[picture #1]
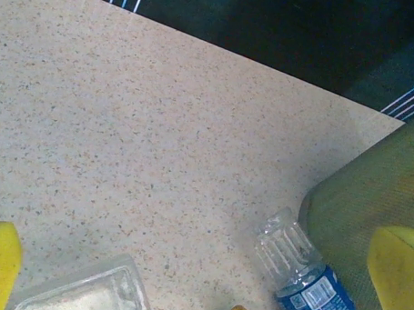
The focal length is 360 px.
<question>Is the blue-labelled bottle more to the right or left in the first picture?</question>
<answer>Right.</answer>
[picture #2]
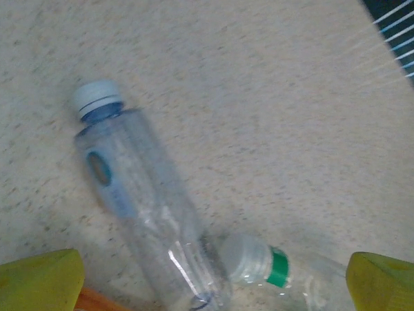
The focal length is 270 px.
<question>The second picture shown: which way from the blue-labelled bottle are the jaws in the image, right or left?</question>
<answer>Right.</answer>
